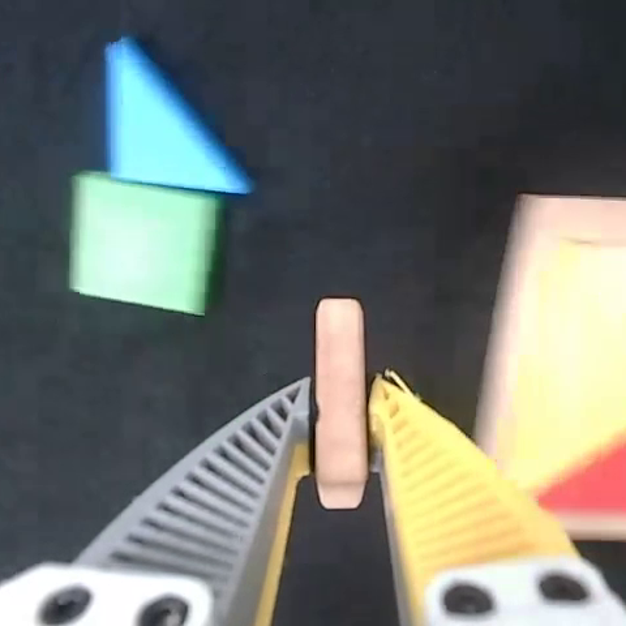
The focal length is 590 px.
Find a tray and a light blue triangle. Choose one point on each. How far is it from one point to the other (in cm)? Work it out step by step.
Tray: at (509, 326), depth: about 18.3 cm
Light blue triangle: at (163, 124), depth: about 15.7 cm
Gap across the image: about 11.2 cm
Depth gap = 18.3 - 15.7 = 2.6 cm
Distance = sqrt(gap across the image^2 + depth gap^2) = sqrt(11.2^2 + 2.6^2) = 11.5 cm
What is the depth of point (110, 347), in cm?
19.1
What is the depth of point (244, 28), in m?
0.154
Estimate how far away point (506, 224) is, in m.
0.175
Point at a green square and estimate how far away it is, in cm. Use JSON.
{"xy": [146, 241], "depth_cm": 16.8}
